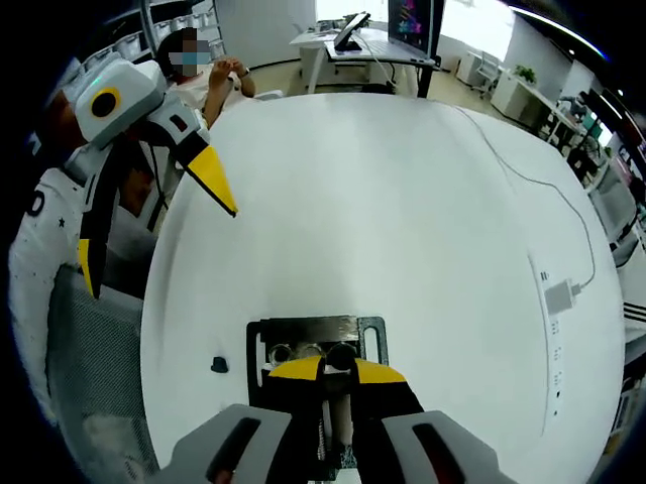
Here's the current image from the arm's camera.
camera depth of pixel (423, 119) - 35.4 cm
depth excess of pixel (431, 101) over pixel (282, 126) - 5.6 cm
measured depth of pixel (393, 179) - 27.6 cm
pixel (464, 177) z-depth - 28.2 cm
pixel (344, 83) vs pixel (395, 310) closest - pixel (395, 310)
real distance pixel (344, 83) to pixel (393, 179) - 261.5 cm
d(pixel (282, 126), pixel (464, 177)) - 33.6 cm
